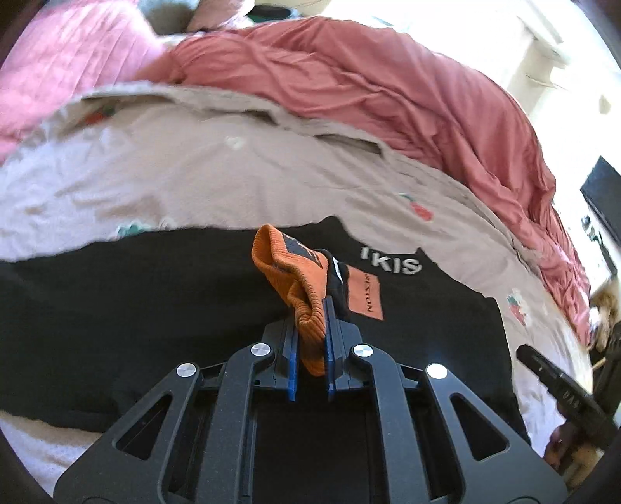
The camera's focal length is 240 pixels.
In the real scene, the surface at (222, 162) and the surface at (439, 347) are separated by 32 cm, point to point.
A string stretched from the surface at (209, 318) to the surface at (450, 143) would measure 63 cm.
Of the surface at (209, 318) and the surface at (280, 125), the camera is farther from the surface at (280, 125).
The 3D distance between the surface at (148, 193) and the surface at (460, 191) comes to 60 cm.
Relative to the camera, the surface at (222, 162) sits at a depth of 27 cm.
